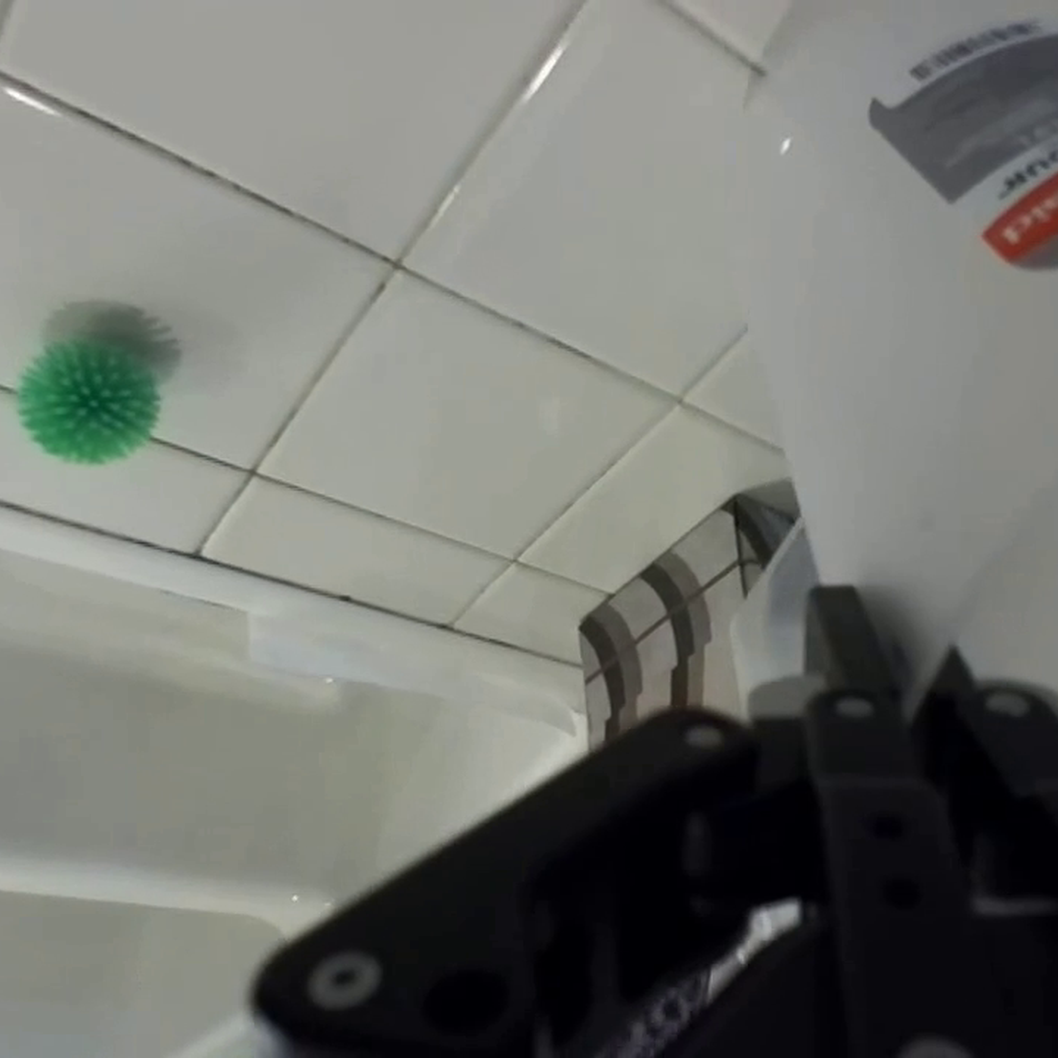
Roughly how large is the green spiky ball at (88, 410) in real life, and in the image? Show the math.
Real span ~ 3.7 cm
Edge pixels: (88, 340), (88, 463)
Span in the image = 463 - 340 = 123 px
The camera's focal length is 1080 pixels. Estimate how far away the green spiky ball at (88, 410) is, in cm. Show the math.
Depth = focal length * real span / span in the image = 1080 * 3.7 / 123 = 32.5 cm
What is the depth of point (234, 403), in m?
0.36
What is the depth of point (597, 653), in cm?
47.5
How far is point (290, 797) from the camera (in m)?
0.77
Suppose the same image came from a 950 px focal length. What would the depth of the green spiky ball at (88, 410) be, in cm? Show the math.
Depth = focal length * real span / span in the image = 950 * 3.7 / 123 = 28.6 cm
